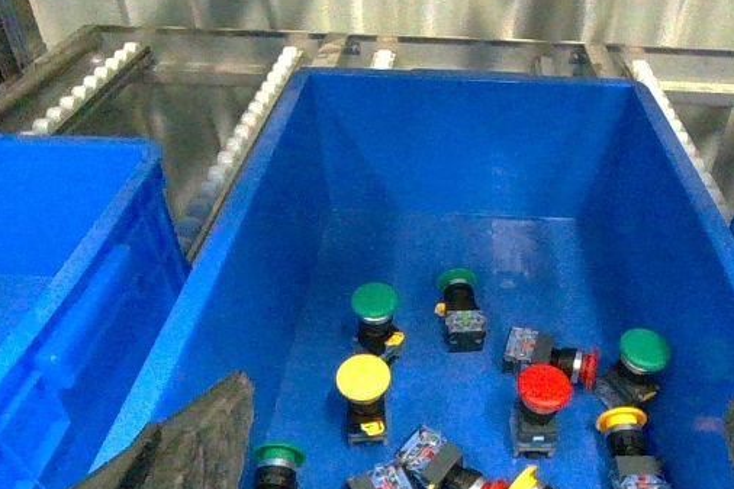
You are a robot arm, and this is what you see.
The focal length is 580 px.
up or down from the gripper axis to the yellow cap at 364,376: down
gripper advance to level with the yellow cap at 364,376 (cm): 25.8
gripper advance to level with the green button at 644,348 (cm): 27.7
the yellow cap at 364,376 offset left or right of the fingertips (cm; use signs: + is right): -5.9
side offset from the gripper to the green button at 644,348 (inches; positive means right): 6.1
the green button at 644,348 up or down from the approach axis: down
